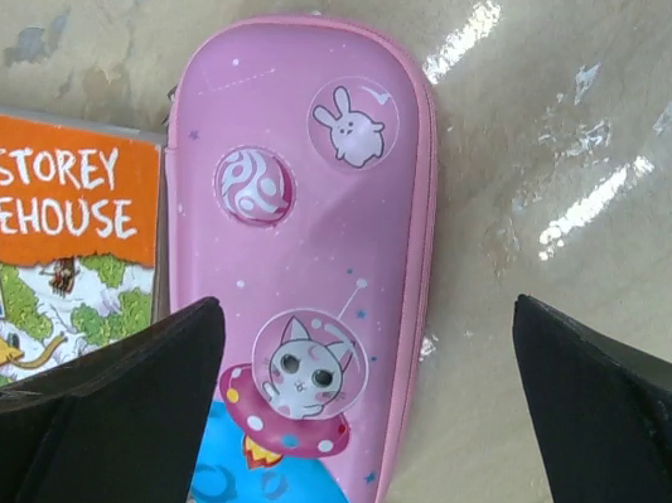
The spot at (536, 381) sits 0.12 m from the camera.
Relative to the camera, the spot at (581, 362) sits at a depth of 0.10 m.
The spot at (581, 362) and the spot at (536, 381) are 0.03 m apart.
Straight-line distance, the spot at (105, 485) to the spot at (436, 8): 0.18 m.
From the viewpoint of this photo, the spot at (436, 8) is 0.19 m away.
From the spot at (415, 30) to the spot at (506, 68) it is 0.04 m.
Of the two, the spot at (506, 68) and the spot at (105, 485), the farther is the spot at (506, 68).
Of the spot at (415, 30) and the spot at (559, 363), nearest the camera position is the spot at (559, 363).
